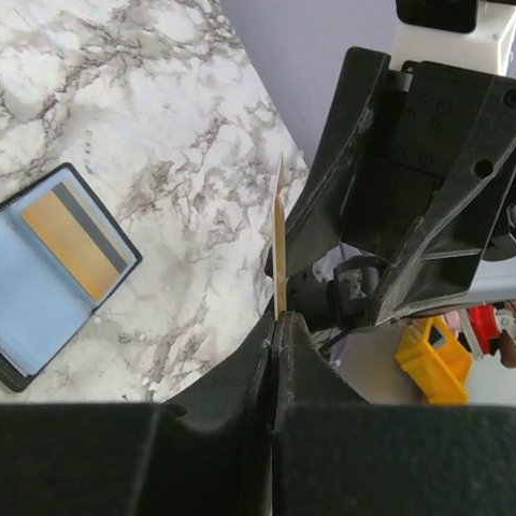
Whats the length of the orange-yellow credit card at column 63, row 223 0.084 meters
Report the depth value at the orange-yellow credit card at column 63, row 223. 0.352 meters
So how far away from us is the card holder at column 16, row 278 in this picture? 0.315 meters
